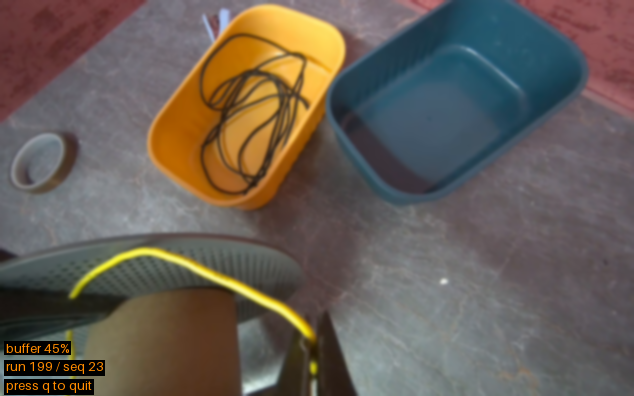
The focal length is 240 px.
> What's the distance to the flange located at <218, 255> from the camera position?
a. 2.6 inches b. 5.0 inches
b
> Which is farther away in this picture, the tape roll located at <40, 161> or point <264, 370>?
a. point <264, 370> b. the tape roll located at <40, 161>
b
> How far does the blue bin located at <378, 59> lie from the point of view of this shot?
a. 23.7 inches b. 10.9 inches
b
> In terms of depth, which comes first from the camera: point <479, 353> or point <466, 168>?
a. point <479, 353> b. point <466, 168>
a
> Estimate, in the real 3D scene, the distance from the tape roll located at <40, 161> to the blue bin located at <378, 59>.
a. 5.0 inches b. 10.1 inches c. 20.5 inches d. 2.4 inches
c
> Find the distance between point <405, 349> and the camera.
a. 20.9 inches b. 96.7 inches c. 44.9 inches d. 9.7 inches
d
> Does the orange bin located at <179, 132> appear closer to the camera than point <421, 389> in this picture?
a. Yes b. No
b
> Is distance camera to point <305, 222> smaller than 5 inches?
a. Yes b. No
b
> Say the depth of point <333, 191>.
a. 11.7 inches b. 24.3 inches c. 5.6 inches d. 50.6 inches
a
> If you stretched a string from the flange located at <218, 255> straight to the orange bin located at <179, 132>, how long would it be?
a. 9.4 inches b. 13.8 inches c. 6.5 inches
a
